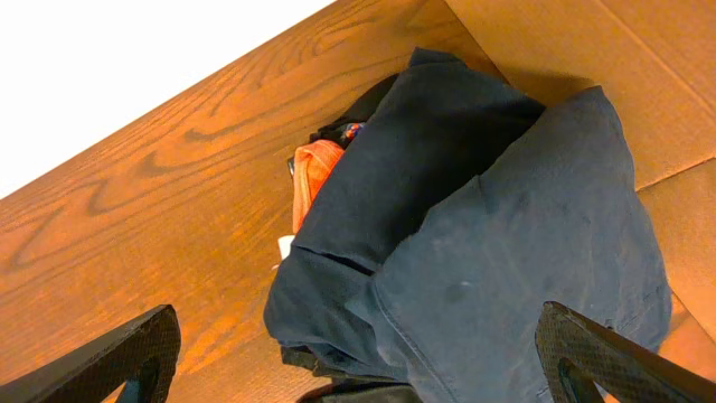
Question: closer to camera: the spot at (18, 49) or the spot at (81, 183)?
Answer: the spot at (18, 49)

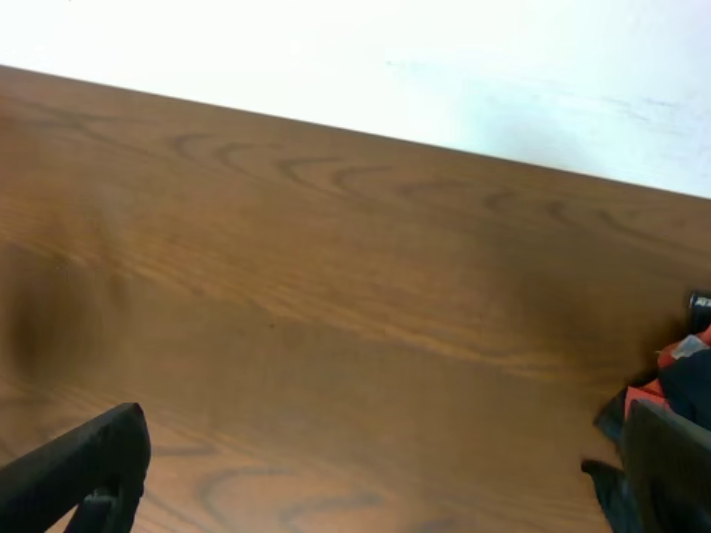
Question: closer to camera: the spot at (28, 79) or the spot at (117, 385)?
Answer: the spot at (117, 385)

